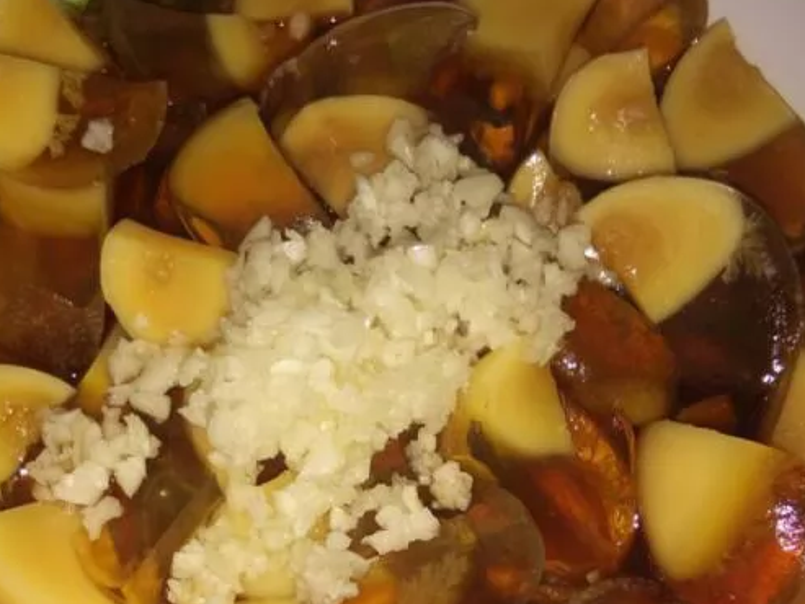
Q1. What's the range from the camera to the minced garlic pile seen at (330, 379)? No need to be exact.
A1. From the viewpoint of this photo, the minced garlic pile seen at (330, 379) is 261 millimetres away.

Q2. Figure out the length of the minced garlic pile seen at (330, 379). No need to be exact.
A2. Taking its longest dimension, the minced garlic pile seen at (330, 379) measures about 85 millimetres.

